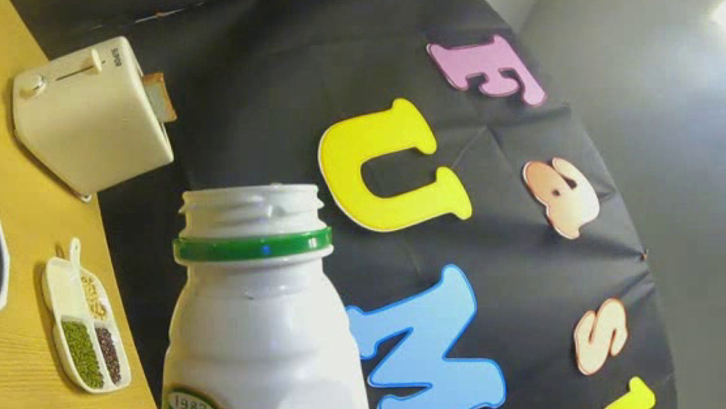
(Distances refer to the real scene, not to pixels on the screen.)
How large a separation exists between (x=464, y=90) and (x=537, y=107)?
235mm

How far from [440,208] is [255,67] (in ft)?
1.83

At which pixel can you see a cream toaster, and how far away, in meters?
(93, 116), 0.419 meters

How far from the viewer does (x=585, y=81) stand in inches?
67.70

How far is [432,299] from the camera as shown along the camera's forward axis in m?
0.81

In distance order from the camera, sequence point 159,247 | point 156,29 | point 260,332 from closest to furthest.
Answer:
point 260,332 < point 159,247 < point 156,29

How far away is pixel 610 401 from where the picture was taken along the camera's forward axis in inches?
32.81

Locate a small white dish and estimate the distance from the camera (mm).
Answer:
(85, 326), 365 mm

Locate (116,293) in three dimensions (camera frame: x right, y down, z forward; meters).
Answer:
(-0.382, 0.153, 0.576)

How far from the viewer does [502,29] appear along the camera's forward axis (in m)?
1.24

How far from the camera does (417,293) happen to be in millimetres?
813

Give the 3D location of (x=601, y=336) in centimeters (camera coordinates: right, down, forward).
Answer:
(60.3, 33.3, 89.0)

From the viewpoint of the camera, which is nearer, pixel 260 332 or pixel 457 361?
pixel 260 332

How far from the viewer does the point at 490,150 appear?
100.7 cm

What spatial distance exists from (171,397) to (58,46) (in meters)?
1.06

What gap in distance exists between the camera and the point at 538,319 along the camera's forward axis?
0.86 m

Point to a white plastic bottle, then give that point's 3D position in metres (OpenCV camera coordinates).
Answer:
(265, 401), at (-0.019, 0.047, 0.079)

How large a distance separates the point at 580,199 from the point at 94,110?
3.508ft

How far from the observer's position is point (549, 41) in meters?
1.73

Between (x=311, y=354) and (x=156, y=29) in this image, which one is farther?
(x=156, y=29)
